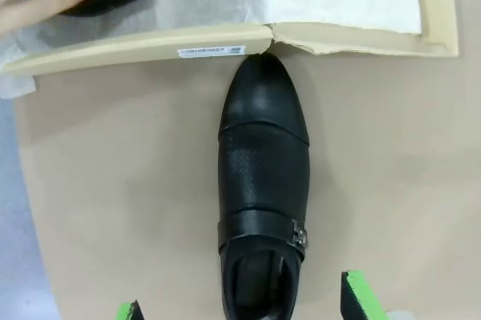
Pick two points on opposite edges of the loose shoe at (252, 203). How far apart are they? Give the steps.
Physical size ≈ 8.1 cm
Edges: (219, 203), (306, 203)
Apparent size = 306 − 219 = 87 px
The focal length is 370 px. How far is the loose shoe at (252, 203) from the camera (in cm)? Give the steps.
Depth = focal length × physical size ÷ apparent size = 370 × 8.1 ÷ 87 = 34.4 cm
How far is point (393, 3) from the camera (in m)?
0.273
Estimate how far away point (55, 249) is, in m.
0.400
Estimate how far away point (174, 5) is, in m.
0.327
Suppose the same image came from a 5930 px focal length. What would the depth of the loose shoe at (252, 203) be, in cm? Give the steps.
Depth = focal length × physical size ÷ apparent size = 5930 × 8.1 ÷ 87 = 552.1 cm
